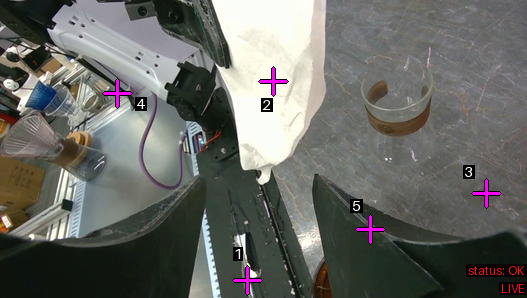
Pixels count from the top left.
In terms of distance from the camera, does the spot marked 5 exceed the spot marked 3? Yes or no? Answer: No
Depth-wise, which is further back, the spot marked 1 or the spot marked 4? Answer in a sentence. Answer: The spot marked 4 is deeper.
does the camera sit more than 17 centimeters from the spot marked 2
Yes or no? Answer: No
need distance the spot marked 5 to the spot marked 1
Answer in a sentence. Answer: That's roughly 37.0 centimeters.
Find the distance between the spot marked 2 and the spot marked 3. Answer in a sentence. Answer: They're about 35.3 centimeters apart.
